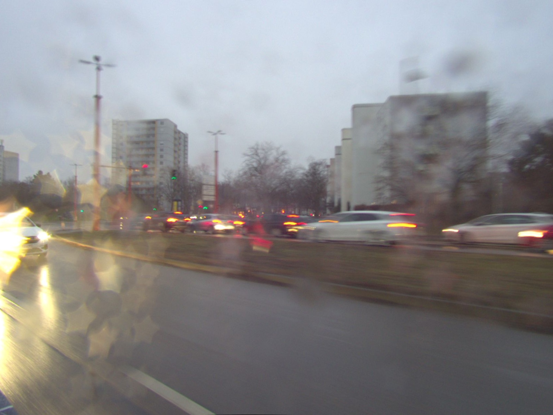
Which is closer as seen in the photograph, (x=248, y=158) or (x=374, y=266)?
(x=374, y=266)

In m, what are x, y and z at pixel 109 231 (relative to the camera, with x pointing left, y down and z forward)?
(11.96, 1.68, 23.88)

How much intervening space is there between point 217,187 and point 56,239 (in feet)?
93.9

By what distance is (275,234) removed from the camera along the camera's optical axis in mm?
21213

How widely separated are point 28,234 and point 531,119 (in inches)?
1323

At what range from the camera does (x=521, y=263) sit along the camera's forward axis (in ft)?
30.7

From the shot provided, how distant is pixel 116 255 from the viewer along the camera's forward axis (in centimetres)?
1116

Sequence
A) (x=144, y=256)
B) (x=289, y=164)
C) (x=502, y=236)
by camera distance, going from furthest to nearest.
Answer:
(x=289, y=164), (x=502, y=236), (x=144, y=256)

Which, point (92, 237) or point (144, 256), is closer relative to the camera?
point (144, 256)

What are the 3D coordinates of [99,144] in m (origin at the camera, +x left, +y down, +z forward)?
(13.46, -4.65, 25.20)

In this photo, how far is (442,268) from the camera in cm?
922

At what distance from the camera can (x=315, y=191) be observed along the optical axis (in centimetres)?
5131

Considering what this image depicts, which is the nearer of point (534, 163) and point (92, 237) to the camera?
point (92, 237)

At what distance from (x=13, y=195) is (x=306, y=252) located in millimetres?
9915

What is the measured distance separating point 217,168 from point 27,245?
35.6 metres

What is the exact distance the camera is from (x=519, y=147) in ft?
104

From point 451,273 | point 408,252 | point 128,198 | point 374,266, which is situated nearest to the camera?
point 451,273

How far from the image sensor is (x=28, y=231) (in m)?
11.2

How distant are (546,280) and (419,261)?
112 inches

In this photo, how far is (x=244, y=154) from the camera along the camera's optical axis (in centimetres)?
6932

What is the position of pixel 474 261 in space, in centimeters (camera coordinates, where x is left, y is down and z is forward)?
(-546, 145, 998)

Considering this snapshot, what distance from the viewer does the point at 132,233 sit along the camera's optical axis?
22.2 metres

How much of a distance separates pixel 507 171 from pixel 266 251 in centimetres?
3081
